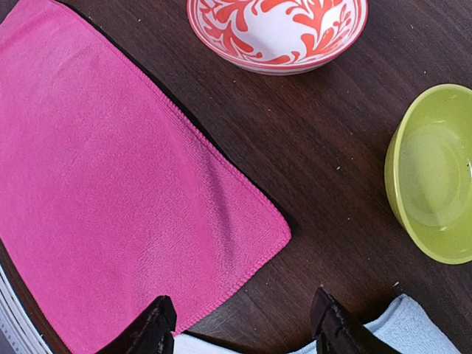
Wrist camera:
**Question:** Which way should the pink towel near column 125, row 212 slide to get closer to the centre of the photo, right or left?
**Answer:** Right

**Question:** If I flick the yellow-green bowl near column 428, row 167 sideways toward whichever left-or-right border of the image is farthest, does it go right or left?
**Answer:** Left

